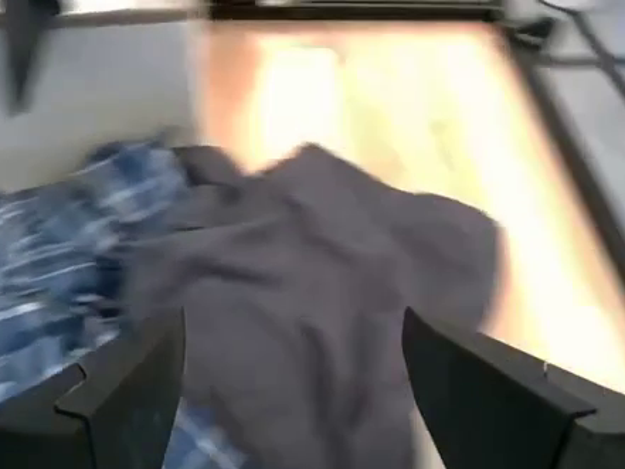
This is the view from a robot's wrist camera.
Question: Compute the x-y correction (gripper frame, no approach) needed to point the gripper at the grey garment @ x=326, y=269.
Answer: Move 0.039 meters to the right and 0.069 meters down.

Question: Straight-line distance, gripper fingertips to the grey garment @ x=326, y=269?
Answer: I'd put it at 0.217 meters.

